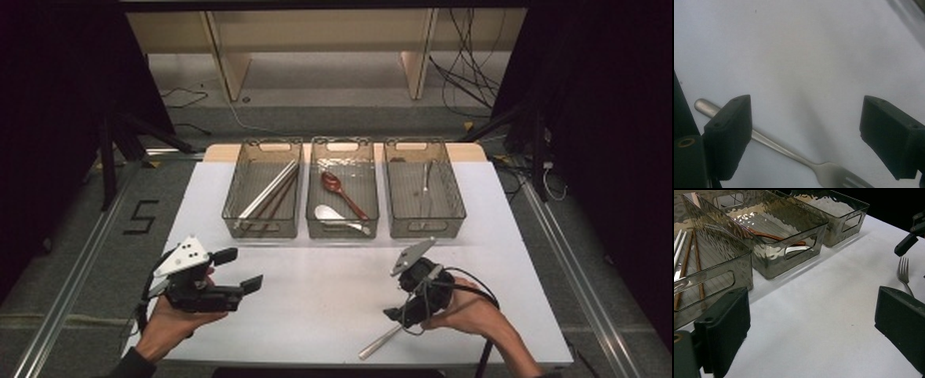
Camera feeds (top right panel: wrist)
Please tell me the depth of the spot at x=714, y=138 as seen from the camera. Report lengths in millimeters.

64

What is the depth value of the fork at x=781, y=147? Report lengths in millimeters.

158

Tell me if the spot at x=761, y=140 is nearer to the camera than 220 mm. True or false?

True

From the camera, how far is the spot at x=682, y=41? Report lengths in millimeters.

178

